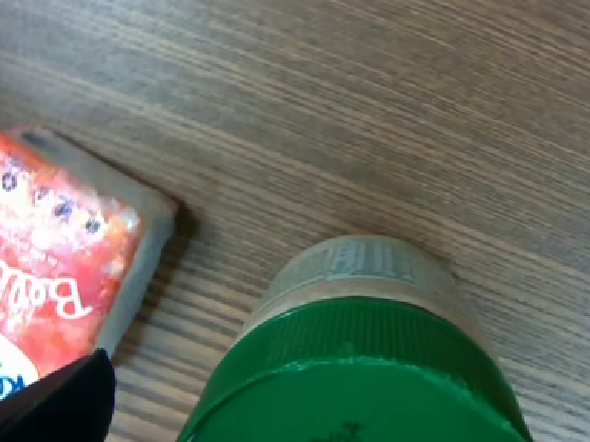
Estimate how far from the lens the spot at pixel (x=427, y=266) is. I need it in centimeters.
13.5
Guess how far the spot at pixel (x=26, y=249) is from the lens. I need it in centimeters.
14.2
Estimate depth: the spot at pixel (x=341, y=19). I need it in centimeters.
14.4
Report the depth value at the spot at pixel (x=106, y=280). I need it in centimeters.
14.3
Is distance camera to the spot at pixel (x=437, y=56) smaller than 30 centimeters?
yes
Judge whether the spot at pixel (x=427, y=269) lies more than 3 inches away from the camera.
yes
